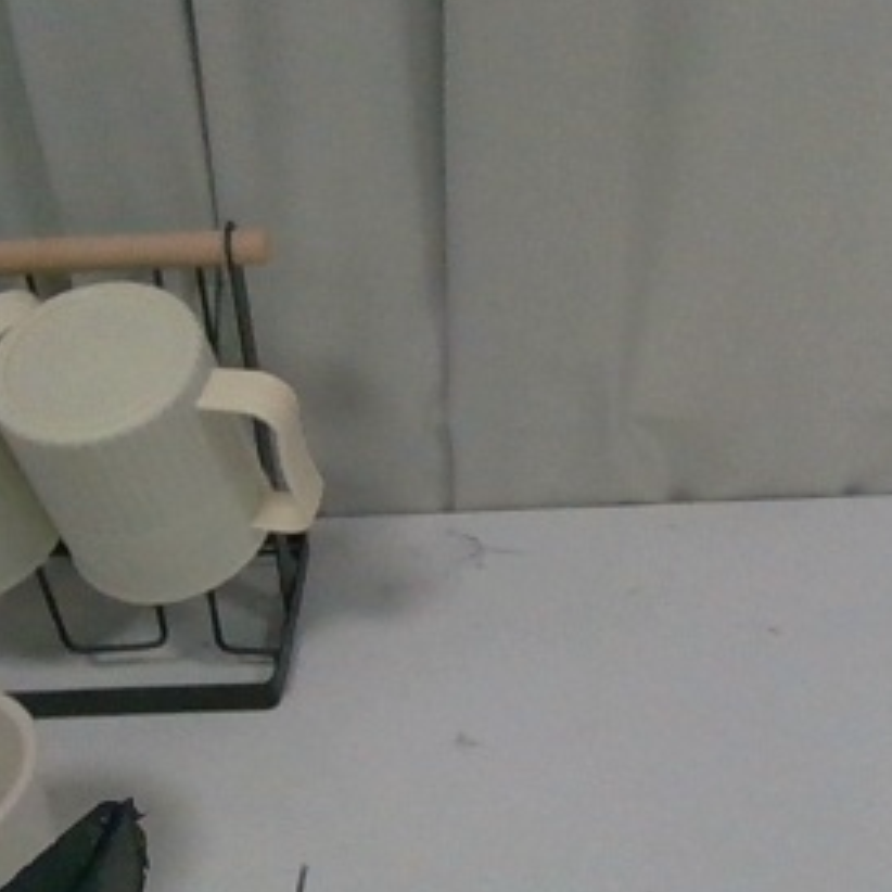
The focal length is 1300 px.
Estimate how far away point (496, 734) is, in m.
0.508
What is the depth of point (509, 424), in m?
0.618
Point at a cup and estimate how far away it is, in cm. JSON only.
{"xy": [118, 418], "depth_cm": 42.1}
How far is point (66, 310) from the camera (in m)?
0.447
